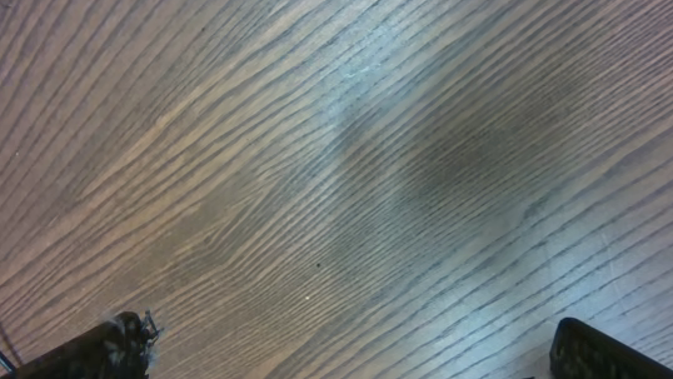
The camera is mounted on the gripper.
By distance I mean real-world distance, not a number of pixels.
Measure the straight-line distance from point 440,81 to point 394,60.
2.6cm
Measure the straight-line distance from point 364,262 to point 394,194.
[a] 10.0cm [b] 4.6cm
b
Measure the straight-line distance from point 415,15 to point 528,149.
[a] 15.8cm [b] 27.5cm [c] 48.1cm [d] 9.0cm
d
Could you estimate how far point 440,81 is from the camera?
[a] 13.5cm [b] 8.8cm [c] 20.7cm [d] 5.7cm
c
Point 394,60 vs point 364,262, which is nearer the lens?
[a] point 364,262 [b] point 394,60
b
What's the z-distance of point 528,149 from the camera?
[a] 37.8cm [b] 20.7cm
b
